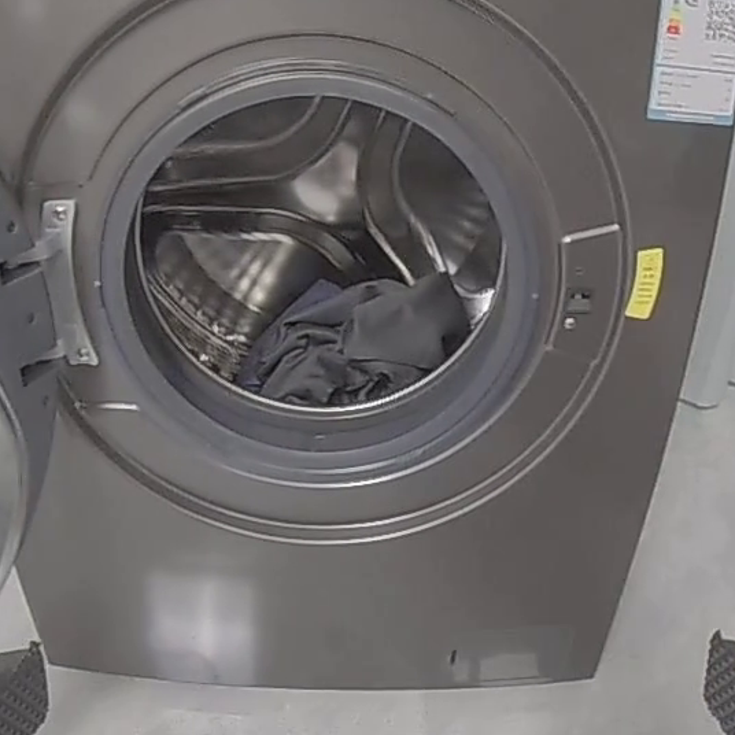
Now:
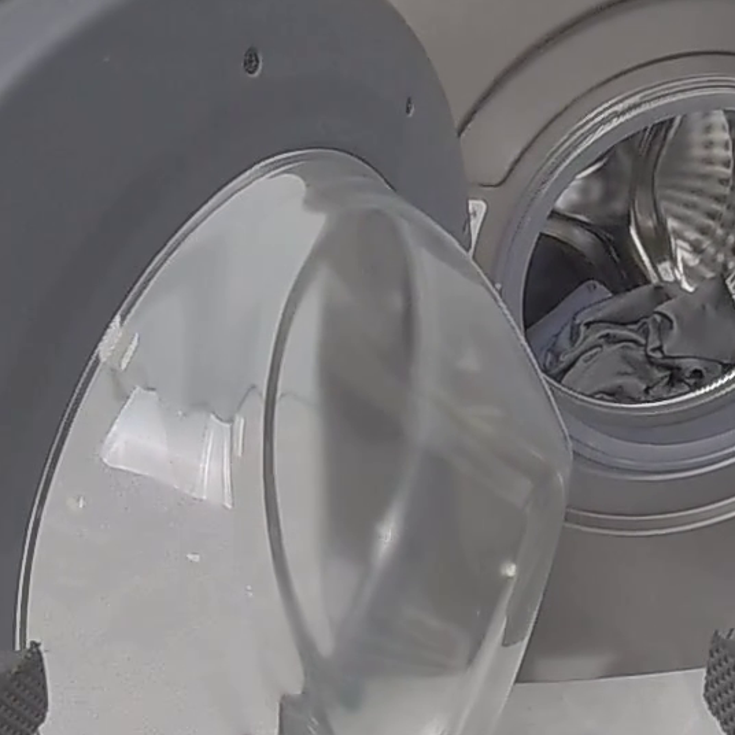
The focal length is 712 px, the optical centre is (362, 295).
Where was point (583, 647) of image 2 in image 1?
[291, 655]
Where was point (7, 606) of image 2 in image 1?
out of view
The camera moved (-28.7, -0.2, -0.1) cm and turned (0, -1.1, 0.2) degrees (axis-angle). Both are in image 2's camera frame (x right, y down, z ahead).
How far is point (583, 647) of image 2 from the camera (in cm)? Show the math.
Same point in image 1: (291, 655)
Lens distortion: too large to triangulate
Estimated depth ≈ 67.6 cm
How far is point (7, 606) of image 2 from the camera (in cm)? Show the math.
Same point in image 1: out of view, so can't triangulate
Estimated depth ≈ 16.4 cm
